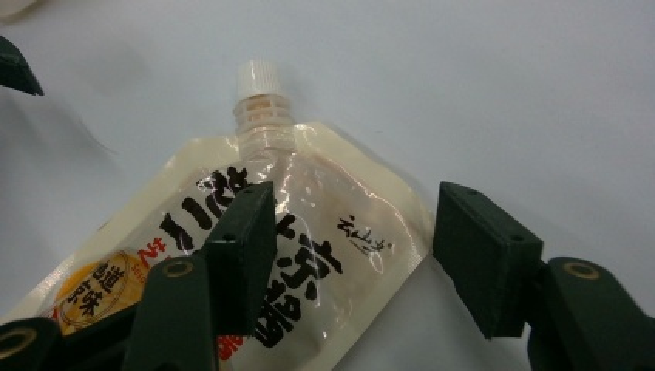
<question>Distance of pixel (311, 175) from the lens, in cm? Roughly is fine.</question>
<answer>10 centimetres</answer>
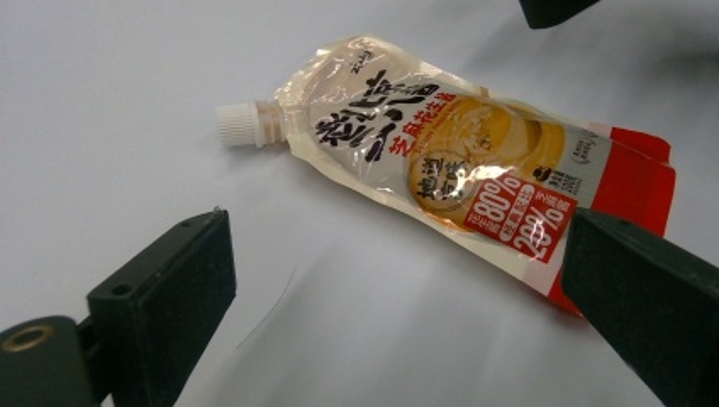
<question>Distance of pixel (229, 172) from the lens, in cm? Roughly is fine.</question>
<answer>17 centimetres</answer>
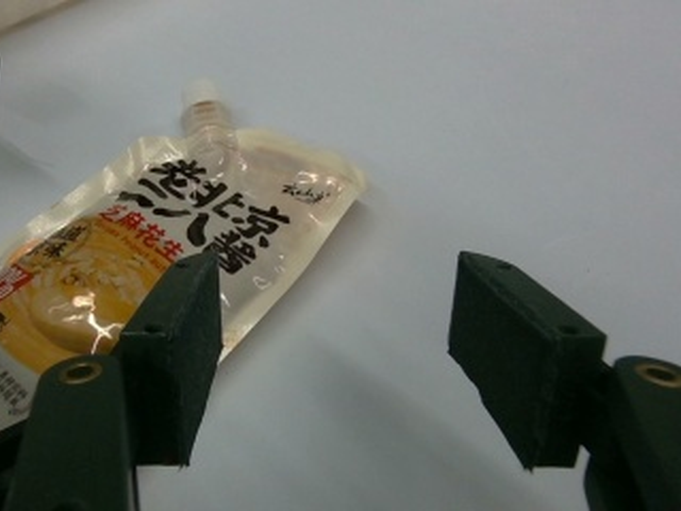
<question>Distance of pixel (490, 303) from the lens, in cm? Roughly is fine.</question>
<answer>9 centimetres</answer>
